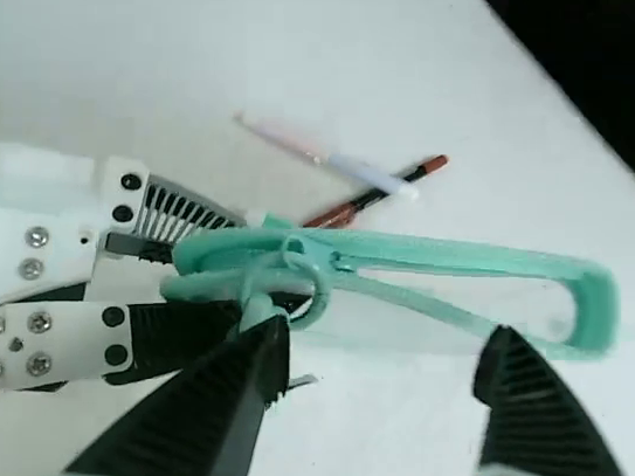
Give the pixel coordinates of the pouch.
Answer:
(443,254)

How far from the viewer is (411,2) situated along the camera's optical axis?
1.590 feet

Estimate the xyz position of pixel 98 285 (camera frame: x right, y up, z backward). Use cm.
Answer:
(-13.6, -3.0, -32.5)

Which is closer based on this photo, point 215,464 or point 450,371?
point 215,464

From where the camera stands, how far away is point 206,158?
383 millimetres

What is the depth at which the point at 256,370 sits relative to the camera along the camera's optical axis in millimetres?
113

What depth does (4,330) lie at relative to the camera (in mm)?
142

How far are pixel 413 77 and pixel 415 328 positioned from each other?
0.714 ft

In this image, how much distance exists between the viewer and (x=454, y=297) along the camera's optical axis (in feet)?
1.292

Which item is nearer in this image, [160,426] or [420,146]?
[160,426]

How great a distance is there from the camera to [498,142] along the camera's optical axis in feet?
1.504

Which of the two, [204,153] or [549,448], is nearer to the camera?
[549,448]

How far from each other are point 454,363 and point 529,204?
6.03 inches

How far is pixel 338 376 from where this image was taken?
1.178 feet

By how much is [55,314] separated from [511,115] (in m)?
0.424

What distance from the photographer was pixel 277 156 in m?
0.398

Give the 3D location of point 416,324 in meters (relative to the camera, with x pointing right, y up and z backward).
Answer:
(0.071, -0.062, -0.382)

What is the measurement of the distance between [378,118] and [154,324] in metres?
0.316
